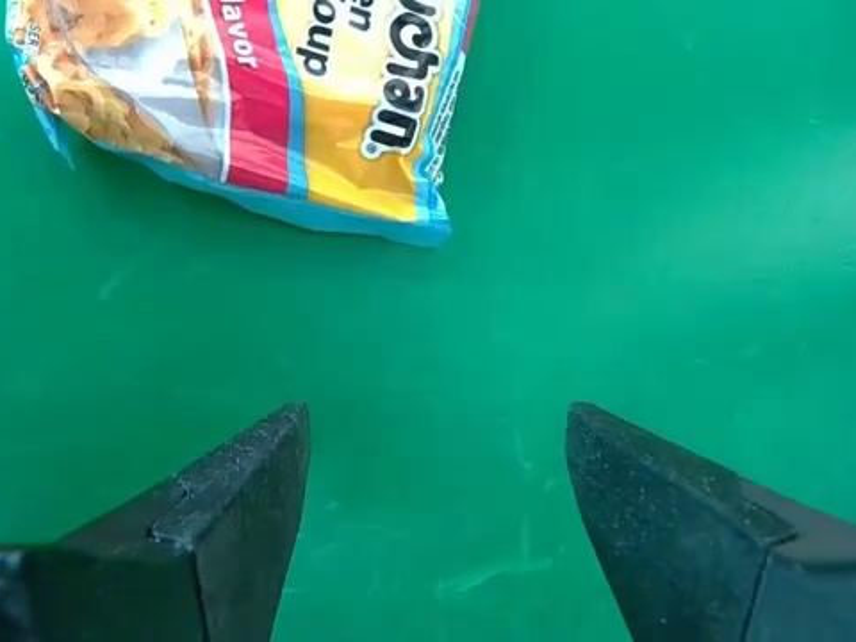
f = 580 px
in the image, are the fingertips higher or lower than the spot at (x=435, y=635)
Higher
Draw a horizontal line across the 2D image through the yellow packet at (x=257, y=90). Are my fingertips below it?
Yes
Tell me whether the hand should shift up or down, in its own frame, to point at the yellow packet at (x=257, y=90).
Up
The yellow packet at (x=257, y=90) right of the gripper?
No
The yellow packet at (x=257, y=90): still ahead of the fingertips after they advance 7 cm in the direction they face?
No
